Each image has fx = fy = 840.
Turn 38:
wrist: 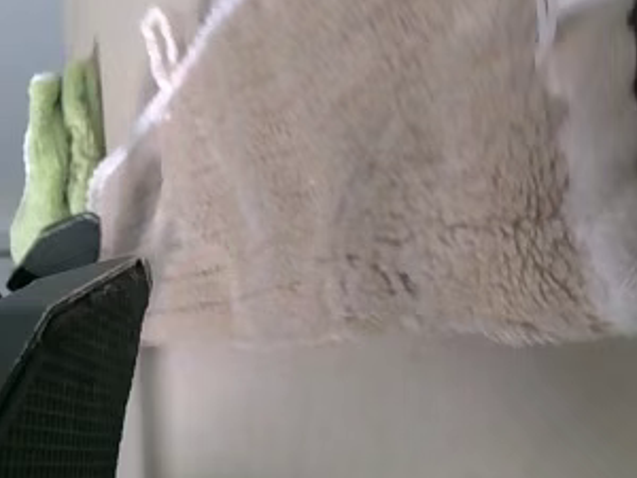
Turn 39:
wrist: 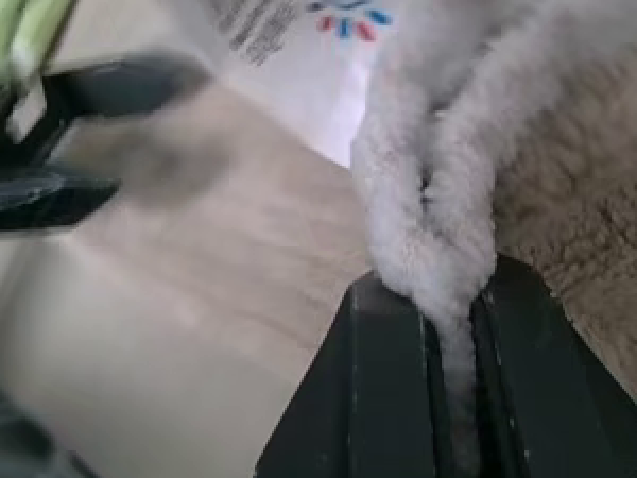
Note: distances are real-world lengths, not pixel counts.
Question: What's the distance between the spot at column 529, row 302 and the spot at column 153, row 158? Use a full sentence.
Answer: The vector from the spot at column 529, row 302 to the spot at column 153, row 158 has a length of 0.30 m.

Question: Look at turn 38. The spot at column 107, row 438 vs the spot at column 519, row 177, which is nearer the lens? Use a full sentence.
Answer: From the camera's viewpoint, the closer of the spot at column 107, row 438 and the spot at column 519, row 177 is the spot at column 107, row 438.

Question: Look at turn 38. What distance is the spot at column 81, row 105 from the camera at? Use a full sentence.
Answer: From where the picture was taken, the spot at column 81, row 105 is about 0.57 m away.

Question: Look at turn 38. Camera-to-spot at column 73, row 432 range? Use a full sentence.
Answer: The distance from the camera to the spot at column 73, row 432 comes out to 0.08 m.

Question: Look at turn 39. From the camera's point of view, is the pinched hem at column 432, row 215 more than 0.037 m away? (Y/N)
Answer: Y.

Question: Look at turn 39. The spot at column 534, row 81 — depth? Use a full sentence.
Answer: The spot at column 534, row 81 is at a depth of 0.09 m.

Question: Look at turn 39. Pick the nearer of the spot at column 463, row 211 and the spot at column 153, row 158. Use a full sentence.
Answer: Out of the spot at column 463, row 211 and the spot at column 153, row 158, closest to the camera is the spot at column 463, row 211.

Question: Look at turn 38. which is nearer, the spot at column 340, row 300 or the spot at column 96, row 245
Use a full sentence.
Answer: In the comparison between the spot at column 340, row 300 and the spot at column 96, row 245, the closer to the camera is the spot at column 340, row 300.

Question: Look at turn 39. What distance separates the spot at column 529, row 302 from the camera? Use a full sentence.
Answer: From the lens, the spot at column 529, row 302 is about 0.08 m away.

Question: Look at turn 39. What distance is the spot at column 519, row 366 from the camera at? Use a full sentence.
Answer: Relative to the camera, the spot at column 519, row 366 sits at a depth of 0.07 m.

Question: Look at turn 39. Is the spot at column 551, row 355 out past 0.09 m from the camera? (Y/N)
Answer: N.

